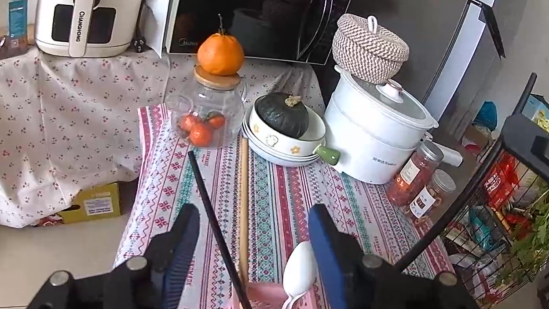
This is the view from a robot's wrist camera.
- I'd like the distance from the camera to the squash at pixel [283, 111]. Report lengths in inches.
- 18.7 inches, roughly.
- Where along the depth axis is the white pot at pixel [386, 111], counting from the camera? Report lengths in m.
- It's roughly 0.435 meters from the lens.
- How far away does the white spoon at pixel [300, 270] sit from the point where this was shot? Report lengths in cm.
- It's about 20.8 centimeters away.
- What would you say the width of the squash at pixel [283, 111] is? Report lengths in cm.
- Roughly 10.1 centimeters.
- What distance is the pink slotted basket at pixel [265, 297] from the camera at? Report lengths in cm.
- The pink slotted basket at pixel [265, 297] sits about 22.1 centimeters away.
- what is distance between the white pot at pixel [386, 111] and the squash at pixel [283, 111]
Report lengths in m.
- Looks like 0.186 meters.
